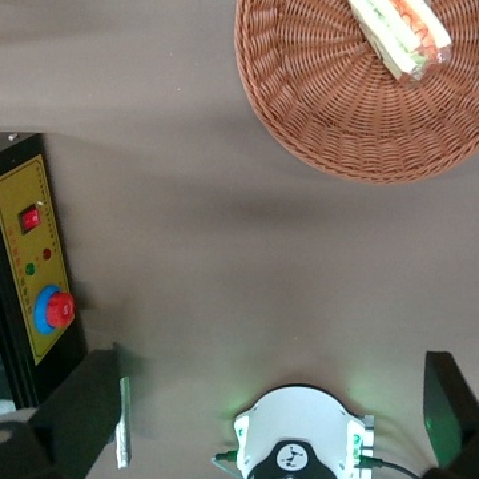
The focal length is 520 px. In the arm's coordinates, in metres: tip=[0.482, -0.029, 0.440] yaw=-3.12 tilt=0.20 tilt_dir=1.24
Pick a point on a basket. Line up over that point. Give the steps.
Basket: at (321, 92)
Spot straight below the gripper: (328, 105)
Error right in the picture ~ -0.008 m
Error up in the picture ~ 0.015 m
Picture right, in the arm's axes = (cos(yaw), sin(yaw)) = (cos(-3.12), sin(-3.12)) = (-1.000, -0.022)
Picture up, in the arm's axes = (-sin(yaw), cos(yaw)) = (0.022, -1.000)
Move = error right * picture right + error up * picture up = -0.008 * (-1.000, -0.022) + 0.015 * (0.022, -1.000) = (0.008, -0.015) m
New position = tip + move = (0.482, -0.029) + (0.008, -0.015) = (0.490, -0.044) m
Length of the move = sqrt(0.008**2 + (-0.015)**2) = 0.017 m
Already lined up (within 0.02 m)? 0.017 < 0.02, so yes
